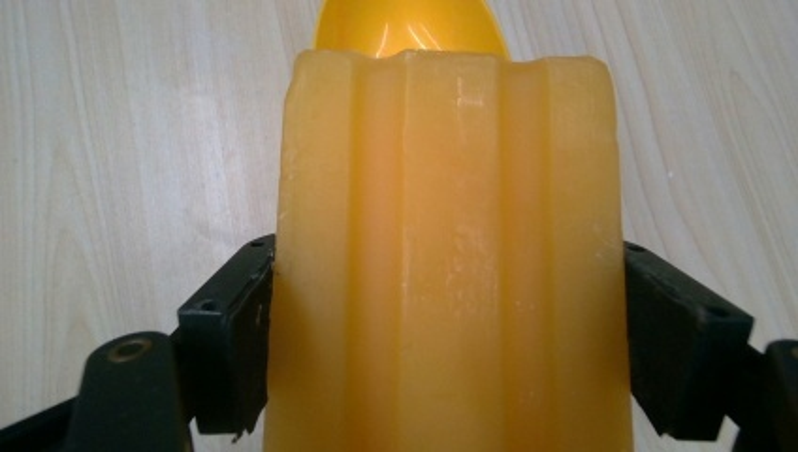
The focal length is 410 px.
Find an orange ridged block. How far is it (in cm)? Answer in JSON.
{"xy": [446, 336], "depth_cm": 7.4}
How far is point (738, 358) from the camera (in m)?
0.063
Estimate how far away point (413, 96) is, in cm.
8.0
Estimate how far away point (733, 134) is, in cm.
21.7
